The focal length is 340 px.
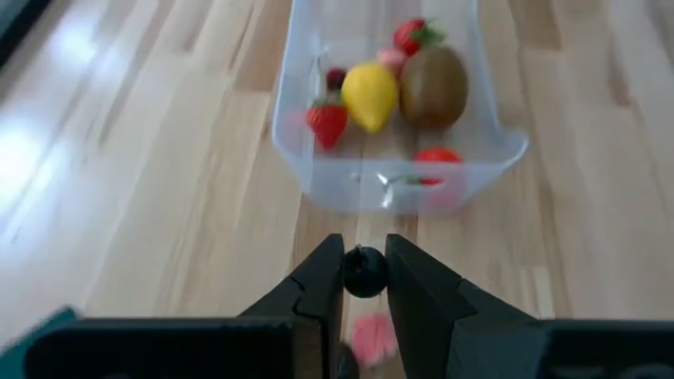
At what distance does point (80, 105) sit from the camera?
1.005 ft

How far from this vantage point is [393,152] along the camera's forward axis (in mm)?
271

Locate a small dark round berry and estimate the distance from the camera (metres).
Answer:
[365,272], 0.097 metres

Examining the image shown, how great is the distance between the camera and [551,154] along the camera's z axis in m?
0.264

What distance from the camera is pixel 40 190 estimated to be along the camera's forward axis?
0.270 m

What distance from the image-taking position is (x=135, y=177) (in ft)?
0.890

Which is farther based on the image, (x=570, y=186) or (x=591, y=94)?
(x=591, y=94)

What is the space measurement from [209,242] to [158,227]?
1.66 inches

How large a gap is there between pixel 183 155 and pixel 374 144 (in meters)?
0.156

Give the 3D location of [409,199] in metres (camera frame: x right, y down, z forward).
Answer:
(0.047, 0.004, 0.233)

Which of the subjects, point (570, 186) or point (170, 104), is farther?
point (170, 104)

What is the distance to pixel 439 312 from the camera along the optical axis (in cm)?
6.3

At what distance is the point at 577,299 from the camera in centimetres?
21.7

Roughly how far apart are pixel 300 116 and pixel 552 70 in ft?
0.744

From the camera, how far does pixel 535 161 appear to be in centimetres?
26.1

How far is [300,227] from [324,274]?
17.3 centimetres

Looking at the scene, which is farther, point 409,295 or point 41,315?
point 41,315

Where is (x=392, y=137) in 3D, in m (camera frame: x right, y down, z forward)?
(0.042, -0.045, 0.276)
